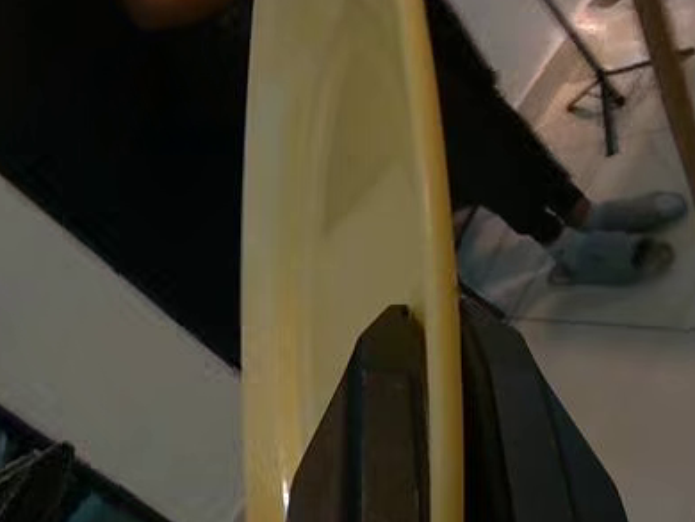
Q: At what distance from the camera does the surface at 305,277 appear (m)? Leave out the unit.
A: 0.188
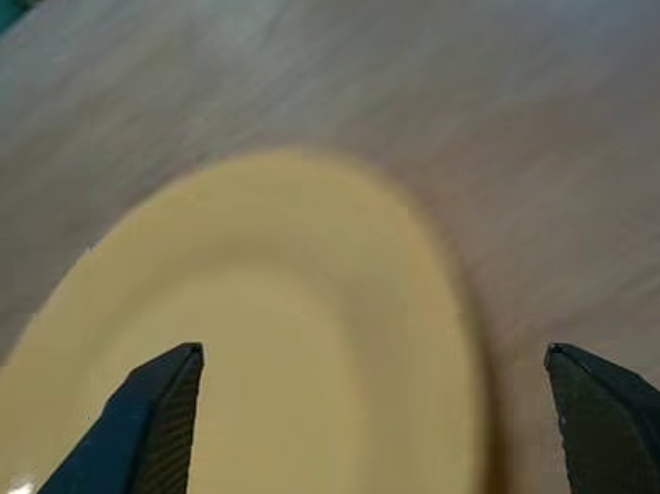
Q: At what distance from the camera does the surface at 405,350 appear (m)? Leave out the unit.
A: 0.165
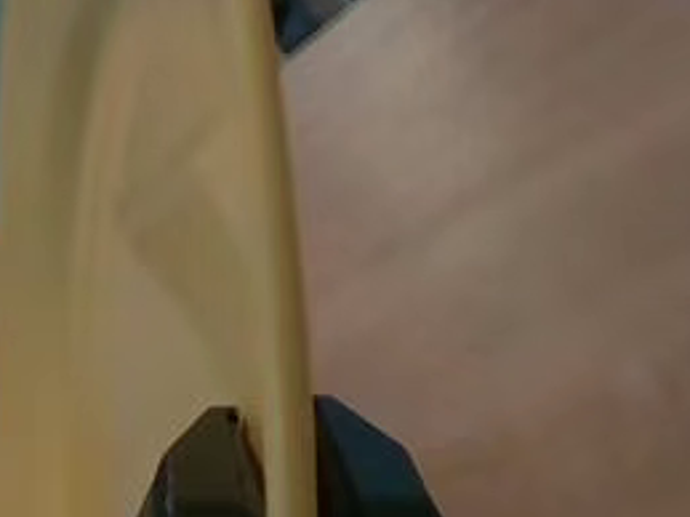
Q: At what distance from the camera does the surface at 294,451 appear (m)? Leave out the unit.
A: 0.072
